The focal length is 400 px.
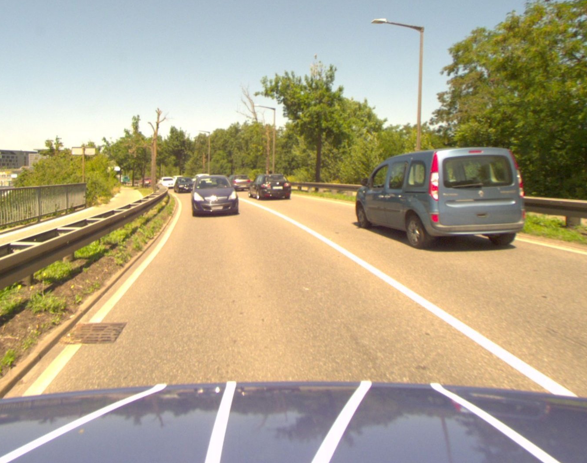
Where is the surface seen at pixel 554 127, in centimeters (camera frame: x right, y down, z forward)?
(783, -329, 1338)

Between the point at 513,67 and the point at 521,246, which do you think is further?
the point at 513,67

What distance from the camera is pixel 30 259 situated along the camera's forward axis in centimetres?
415

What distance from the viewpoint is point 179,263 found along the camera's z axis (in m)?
7.35

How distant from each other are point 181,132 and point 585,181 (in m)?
62.7

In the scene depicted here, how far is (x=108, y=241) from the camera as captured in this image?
24.3 ft

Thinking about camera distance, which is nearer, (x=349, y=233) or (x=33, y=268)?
(x=33, y=268)

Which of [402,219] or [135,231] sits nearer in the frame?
[402,219]

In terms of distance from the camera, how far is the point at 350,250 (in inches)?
330

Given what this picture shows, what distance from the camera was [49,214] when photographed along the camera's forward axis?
36.6 feet

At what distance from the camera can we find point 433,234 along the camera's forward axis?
23.0 feet

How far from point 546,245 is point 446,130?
2819cm

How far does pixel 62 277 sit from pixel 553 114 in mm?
15273

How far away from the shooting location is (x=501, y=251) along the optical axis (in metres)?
6.39

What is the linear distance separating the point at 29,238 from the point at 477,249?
9043mm

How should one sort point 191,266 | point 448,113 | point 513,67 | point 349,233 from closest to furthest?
1. point 191,266
2. point 349,233
3. point 513,67
4. point 448,113

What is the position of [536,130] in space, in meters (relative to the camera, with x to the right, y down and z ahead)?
(9.07, -3.98, 16.58)

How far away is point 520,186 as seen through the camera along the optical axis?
23.1 feet

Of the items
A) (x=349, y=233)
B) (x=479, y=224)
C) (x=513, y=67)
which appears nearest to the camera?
(x=479, y=224)

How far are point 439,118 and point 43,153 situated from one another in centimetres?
4191

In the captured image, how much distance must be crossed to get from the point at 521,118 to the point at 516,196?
10.2 meters

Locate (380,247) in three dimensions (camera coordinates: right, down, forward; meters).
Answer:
(1.67, 0.29, 8.62)

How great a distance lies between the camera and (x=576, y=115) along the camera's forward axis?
1238 centimetres
